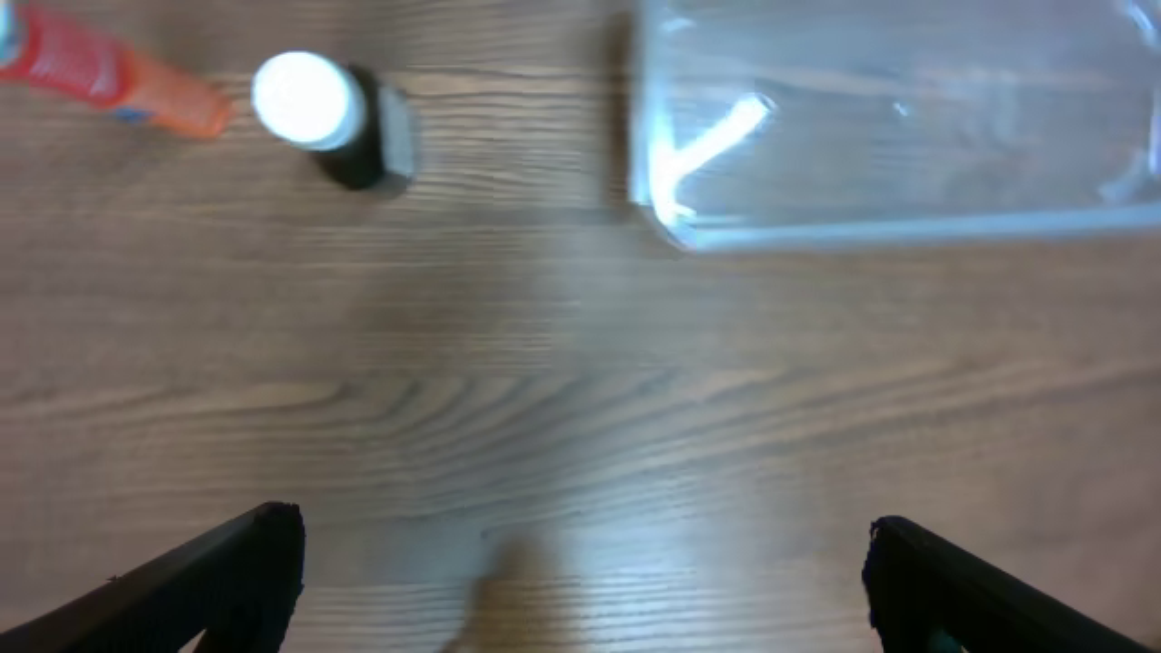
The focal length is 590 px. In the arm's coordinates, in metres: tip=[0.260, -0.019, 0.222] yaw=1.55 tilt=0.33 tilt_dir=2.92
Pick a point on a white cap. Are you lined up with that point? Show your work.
White cap: pixel (309, 100)
Spot straight below the gripper: (550, 334)
Gap right in the picture: about -0.083 m
Gap up in the picture: about 0.094 m
Picture right, in the arm's axes = (cos(yaw), sin(yaw)) = (cos(1.55), sin(1.55)) = (0.021, 1.000)
Picture up, in the arm's axes = (-sin(yaw), cos(yaw)) = (-1.000, 0.021)
Move = gap right * picture right + gap up * picture up = -0.083 * (0.021, 1.000) + 0.094 * (-1.000, 0.021) = (-0.096, -0.081) m
Target = tip + move = (0.260, -0.019) + (-0.096, -0.081) = (0.164, -0.100) m
Length of the move = sqrt((-0.096)^2 + (-0.081)^2) = 0.126 m
Lined up (within 0.02 m)? 0.126 >= 0.02, so no
